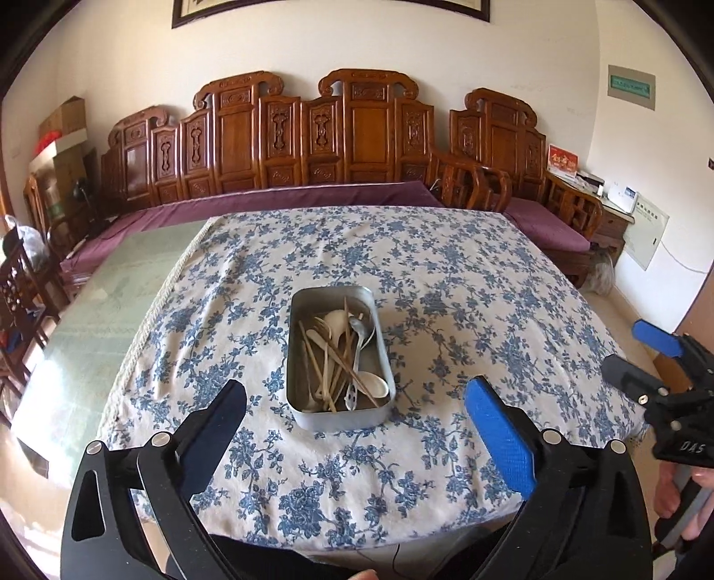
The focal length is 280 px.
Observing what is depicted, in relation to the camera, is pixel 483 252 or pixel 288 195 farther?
pixel 288 195

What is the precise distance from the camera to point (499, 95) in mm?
1094

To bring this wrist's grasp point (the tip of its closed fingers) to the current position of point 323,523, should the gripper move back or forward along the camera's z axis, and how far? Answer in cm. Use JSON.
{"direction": "forward", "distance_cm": 8.9}

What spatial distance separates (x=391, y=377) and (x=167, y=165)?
167.7 cm

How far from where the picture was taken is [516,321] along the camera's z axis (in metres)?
0.453

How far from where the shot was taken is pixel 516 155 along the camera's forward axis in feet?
4.220

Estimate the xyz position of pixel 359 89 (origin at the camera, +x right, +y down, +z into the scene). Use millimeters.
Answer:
(13, -1105, 1101)

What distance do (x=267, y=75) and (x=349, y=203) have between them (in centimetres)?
87.8

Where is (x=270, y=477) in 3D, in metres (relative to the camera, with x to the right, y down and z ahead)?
(-0.098, 0.197, 0.256)

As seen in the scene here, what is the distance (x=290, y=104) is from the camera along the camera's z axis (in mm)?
1113

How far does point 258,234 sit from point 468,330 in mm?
550

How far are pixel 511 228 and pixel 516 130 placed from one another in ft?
3.339

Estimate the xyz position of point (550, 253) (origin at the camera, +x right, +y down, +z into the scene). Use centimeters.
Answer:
(87.3, -22.7, 99.4)

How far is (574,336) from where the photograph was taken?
1.385 ft

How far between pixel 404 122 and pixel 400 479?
1504 mm

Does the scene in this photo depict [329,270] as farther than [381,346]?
Yes

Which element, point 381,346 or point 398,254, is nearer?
point 381,346

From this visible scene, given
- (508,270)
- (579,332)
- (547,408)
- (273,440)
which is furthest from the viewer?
(508,270)

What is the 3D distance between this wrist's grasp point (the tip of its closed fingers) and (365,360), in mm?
262

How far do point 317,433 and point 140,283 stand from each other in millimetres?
563

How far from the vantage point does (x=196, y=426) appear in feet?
0.252

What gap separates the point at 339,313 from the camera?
1.411ft

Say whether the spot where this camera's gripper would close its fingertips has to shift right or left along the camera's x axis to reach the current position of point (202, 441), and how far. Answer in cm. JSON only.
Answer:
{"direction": "left", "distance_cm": 5.3}

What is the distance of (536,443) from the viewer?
0.067m

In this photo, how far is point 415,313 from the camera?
46.4 centimetres

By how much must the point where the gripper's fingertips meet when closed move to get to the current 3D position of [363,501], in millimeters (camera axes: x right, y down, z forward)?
(8, 179, 110)

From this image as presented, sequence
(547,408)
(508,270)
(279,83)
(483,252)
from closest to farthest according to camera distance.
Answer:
(547,408) → (508,270) → (483,252) → (279,83)
